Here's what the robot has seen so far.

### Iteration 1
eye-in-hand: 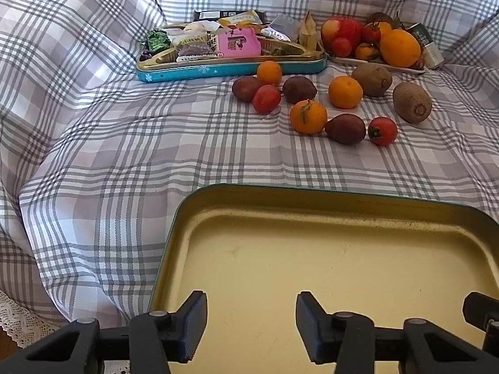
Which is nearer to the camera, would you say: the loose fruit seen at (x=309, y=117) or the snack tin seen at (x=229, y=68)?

The loose fruit

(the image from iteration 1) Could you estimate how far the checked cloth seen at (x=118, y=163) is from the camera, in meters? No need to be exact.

~0.33 m


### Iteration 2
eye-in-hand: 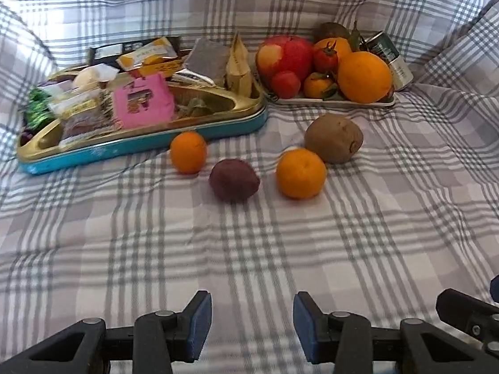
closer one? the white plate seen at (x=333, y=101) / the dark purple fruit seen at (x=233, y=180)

The dark purple fruit

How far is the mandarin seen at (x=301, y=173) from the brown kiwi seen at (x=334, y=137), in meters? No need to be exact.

~0.06 m


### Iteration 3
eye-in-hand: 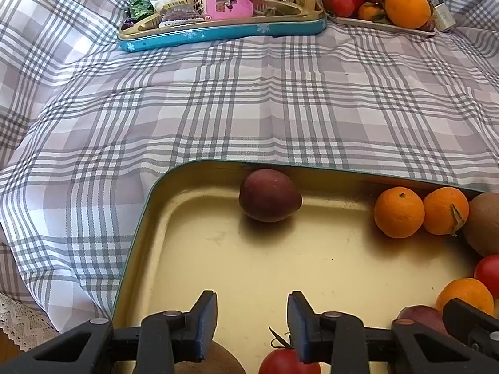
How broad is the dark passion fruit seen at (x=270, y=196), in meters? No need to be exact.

~0.04 m

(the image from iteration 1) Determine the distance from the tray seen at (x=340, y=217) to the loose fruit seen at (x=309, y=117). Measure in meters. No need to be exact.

~0.12 m

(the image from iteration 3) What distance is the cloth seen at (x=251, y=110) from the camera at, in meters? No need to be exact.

~0.30 m

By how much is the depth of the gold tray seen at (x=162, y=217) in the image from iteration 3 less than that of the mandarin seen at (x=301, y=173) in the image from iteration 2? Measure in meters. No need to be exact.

0.04 m

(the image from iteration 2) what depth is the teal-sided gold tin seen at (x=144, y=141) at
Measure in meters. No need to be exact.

~0.32 m

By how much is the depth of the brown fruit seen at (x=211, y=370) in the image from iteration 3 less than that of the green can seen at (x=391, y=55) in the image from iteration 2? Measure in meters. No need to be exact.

0.28 m

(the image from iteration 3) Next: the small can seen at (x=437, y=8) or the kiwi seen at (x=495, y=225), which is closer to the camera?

The kiwi

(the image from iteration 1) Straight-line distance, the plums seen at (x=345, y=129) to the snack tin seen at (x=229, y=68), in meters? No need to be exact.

~0.22 m

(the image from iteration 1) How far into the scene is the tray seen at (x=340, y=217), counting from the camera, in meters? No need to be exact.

~0.29 m

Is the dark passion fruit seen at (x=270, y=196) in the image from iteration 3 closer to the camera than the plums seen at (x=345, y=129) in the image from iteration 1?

Yes

